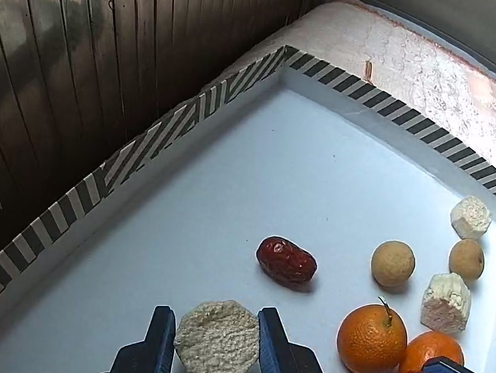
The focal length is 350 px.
[request] The date seen at (x=285, y=263) — real length? Round it.
[reply] About 3 centimetres
[request] will need to grip the date seen at (x=285, y=263), how wide is it
Round it.
[reply] About 2 centimetres
[request] Find the distance between the white tray seen at (x=294, y=149) and the camera. Round it.
[reply] About 22 centimetres
